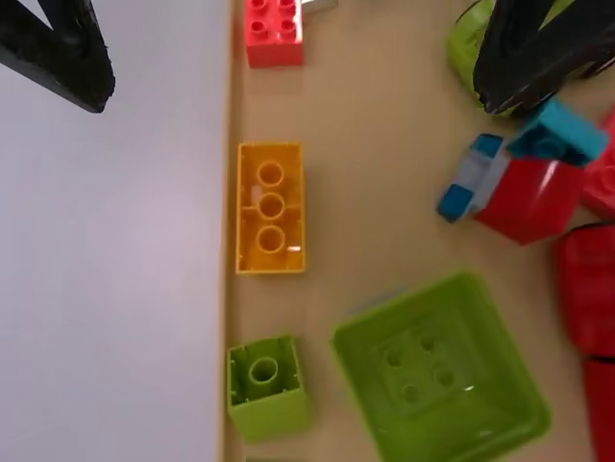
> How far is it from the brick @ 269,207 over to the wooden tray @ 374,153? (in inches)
2.7 inches
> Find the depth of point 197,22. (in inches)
9.2 inches
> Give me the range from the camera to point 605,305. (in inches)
6.4 inches
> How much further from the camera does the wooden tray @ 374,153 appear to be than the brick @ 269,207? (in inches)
1.1 inches
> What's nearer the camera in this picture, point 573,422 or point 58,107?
point 573,422
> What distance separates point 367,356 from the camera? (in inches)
6.2 inches
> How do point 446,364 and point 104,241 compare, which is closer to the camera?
point 446,364
